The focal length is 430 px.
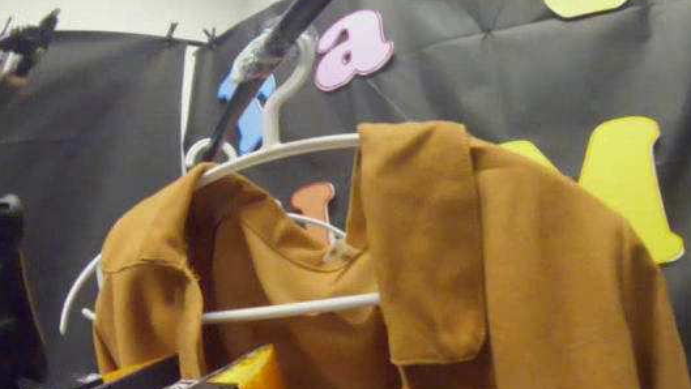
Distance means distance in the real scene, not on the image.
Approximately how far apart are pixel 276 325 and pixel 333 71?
2.929 ft

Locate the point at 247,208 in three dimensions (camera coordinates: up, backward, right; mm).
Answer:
(-9, -294, -71)

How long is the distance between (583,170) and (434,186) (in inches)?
23.45

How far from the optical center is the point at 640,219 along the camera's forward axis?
1.945ft

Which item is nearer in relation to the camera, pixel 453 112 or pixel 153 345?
pixel 153 345

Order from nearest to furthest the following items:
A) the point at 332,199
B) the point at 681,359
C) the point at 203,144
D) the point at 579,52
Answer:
the point at 681,359
the point at 203,144
the point at 579,52
the point at 332,199

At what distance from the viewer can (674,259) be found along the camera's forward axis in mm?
548

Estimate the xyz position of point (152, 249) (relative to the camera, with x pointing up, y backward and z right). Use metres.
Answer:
(-0.031, -0.240, -0.124)

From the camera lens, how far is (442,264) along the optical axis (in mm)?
199

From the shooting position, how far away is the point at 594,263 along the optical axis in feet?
0.561

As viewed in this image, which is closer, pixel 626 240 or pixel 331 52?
pixel 626 240

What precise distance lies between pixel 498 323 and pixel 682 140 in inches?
26.57

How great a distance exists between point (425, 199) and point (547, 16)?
807mm

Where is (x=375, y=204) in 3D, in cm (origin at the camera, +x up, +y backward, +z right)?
(-0.6, -21.4, 1.5)

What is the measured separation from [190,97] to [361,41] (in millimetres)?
686

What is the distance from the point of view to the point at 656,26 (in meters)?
0.628

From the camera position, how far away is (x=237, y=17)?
5.154 ft

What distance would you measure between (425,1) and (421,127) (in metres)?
0.888

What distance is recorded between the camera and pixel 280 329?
26.4 centimetres

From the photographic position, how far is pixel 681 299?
53.5 centimetres

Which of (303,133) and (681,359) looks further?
(303,133)

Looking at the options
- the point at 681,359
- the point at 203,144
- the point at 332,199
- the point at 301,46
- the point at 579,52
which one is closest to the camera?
the point at 681,359

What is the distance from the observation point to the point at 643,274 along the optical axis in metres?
0.165
